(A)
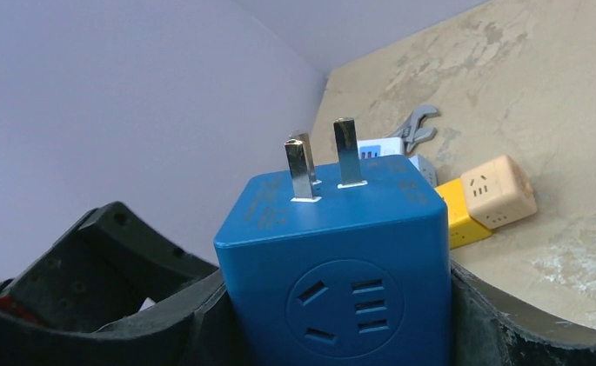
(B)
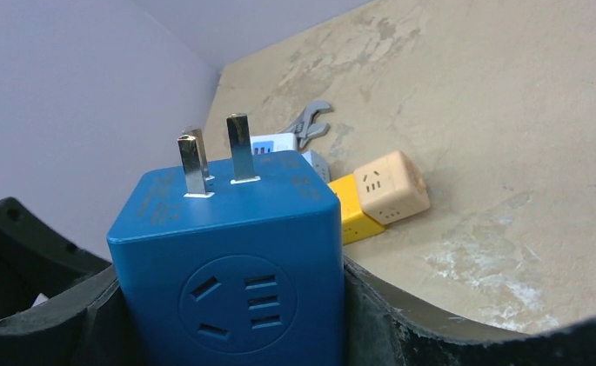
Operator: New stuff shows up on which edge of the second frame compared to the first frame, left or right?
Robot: right
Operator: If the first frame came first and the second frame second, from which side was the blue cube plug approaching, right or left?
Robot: right
